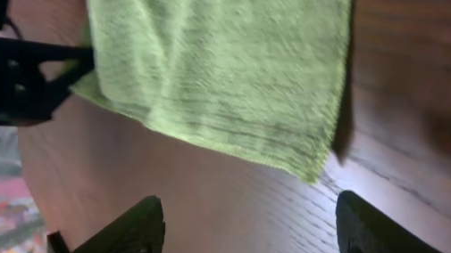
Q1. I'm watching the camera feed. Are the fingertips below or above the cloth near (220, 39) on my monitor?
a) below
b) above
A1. a) below

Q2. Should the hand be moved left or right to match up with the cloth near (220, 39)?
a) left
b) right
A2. a) left

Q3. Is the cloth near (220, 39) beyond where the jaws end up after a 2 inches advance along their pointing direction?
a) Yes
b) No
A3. a) Yes

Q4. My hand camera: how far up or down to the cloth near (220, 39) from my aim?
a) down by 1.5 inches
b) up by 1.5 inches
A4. b) up by 1.5 inches

